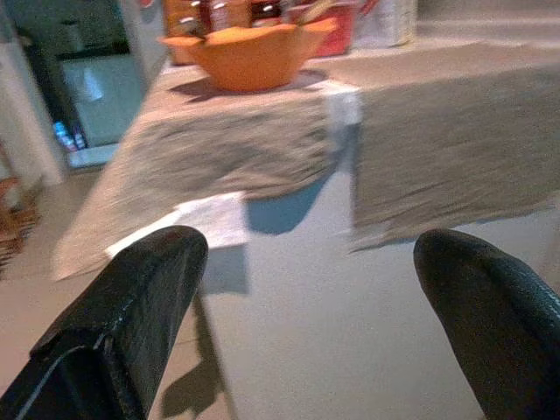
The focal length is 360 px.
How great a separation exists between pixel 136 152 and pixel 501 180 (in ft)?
1.435

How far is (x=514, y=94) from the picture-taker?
39.4 cm

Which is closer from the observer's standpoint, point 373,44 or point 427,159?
point 427,159

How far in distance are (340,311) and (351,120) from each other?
0.285 metres

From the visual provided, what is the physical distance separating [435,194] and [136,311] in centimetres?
43.8

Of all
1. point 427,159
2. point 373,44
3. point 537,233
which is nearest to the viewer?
point 427,159

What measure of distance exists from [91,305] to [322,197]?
36.4 centimetres

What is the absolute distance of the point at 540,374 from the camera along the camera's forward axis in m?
0.060

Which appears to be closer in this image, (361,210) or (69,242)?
(69,242)

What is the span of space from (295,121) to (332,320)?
0.311m

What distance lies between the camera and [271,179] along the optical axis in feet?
1.177

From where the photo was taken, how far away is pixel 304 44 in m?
0.348

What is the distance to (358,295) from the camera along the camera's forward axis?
506 mm

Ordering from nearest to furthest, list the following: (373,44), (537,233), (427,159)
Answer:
(427,159), (537,233), (373,44)

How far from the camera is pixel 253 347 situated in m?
0.507

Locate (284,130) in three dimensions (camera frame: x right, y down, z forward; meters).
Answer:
(0.002, -0.076, 0.341)

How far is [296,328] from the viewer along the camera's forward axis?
0.509 m

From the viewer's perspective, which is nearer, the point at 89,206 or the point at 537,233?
the point at 89,206

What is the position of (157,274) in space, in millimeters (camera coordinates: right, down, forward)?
(-26, 13, 73)

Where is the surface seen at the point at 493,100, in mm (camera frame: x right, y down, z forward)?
(234, -122, 391)

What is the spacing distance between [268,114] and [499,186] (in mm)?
329

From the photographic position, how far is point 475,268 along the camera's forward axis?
7.7 centimetres

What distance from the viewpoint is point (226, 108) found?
0.327 m
